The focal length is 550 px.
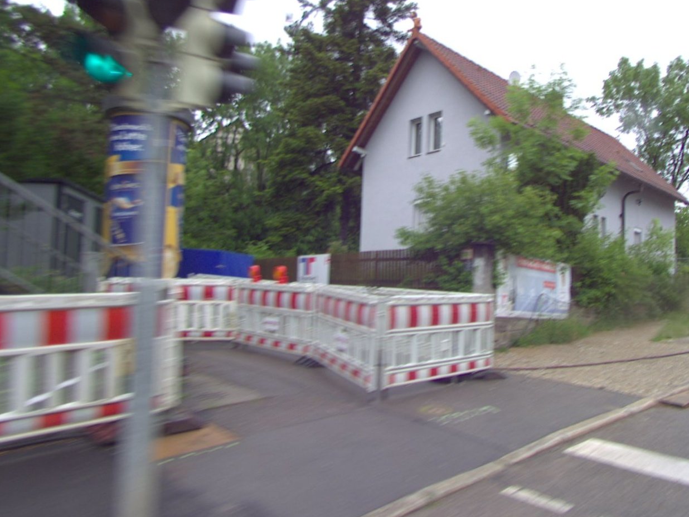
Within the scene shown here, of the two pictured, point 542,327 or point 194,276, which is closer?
point 542,327

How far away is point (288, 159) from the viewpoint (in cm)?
2234

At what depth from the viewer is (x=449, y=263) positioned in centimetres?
1028

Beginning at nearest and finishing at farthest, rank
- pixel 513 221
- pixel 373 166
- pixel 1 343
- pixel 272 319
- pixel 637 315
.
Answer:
1. pixel 1 343
2. pixel 272 319
3. pixel 513 221
4. pixel 637 315
5. pixel 373 166

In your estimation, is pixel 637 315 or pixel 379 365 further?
pixel 637 315

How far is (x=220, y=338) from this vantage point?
375 inches

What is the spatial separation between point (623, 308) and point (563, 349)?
238 inches

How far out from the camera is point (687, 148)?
146 feet

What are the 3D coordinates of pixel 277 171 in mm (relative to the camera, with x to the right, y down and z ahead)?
(-2565, -3270, 22232)

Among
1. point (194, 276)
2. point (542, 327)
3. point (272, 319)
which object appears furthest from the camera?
point (194, 276)

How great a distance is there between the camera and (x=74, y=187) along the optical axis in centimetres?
1343

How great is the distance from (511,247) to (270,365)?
4.81m

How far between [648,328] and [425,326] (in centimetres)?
936

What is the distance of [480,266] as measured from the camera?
9.53m

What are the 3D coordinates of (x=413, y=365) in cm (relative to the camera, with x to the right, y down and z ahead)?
(105, 154, 816)

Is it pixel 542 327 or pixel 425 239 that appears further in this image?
pixel 542 327

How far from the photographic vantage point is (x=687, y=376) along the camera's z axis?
23.5ft

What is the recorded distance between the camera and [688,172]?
40349mm

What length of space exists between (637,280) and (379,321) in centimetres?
987

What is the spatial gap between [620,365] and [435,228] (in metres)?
3.87

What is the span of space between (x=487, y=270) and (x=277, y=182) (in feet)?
47.9

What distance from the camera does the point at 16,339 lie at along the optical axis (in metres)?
4.04

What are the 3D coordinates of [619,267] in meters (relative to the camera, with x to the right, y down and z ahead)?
(6.86, 0.21, 13.17)
